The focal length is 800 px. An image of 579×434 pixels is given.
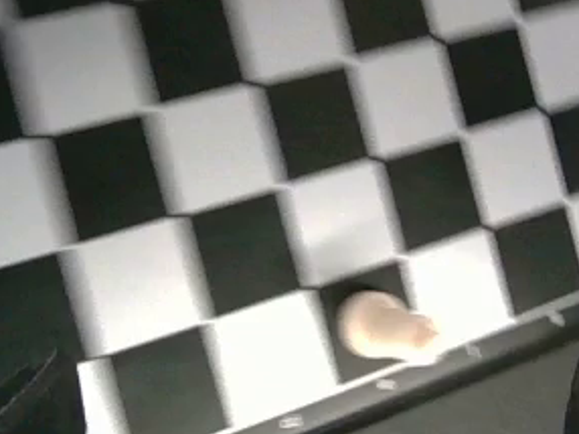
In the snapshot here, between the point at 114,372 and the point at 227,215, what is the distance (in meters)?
0.053

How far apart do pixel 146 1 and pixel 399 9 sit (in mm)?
79

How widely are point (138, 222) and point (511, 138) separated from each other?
0.402 feet

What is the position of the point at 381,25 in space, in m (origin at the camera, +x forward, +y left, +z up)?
(0.245, -0.029, 0.060)

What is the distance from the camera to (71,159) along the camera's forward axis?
222 mm

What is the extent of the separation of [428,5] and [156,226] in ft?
0.361

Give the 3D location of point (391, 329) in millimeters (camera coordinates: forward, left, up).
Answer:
(222, -28, -30)

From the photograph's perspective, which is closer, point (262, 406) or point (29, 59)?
point (29, 59)

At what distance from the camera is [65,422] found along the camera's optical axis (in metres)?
0.096

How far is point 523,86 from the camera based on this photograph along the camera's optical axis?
0.850 feet

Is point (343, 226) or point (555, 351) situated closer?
point (343, 226)

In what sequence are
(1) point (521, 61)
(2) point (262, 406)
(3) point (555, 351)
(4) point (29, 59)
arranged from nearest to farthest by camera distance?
1. (4) point (29, 59)
2. (2) point (262, 406)
3. (1) point (521, 61)
4. (3) point (555, 351)

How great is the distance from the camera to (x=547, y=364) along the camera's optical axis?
28.1cm

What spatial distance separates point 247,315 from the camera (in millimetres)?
236

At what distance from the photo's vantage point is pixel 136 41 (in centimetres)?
22.5

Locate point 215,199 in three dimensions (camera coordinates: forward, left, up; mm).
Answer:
(233, 21, 5)

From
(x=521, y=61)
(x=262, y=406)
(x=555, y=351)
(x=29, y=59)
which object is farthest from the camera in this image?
(x=555, y=351)

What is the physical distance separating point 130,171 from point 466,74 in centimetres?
11.1

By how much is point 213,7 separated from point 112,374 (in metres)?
0.108

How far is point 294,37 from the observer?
0.238m

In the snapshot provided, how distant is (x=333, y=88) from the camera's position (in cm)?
24.1

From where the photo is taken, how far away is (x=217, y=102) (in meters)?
0.232
